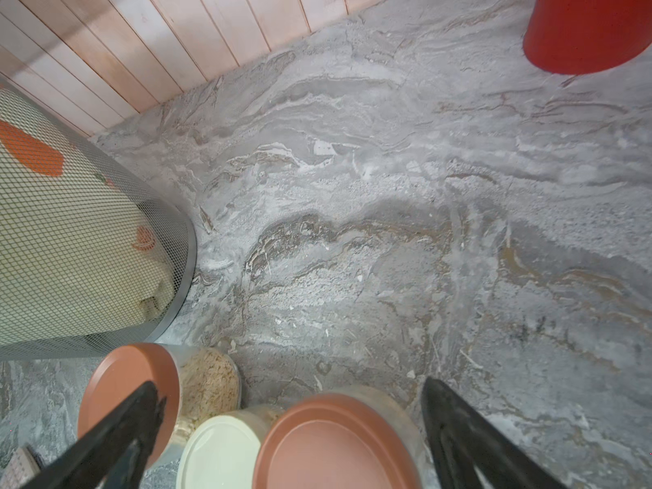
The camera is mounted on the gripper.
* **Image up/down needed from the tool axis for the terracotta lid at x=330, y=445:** down
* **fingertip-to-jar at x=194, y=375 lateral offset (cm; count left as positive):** 8.9
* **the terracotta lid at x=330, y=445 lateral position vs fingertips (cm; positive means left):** -1.8
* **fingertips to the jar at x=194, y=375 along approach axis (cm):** 10.2
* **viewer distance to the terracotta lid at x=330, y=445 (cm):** 13.9
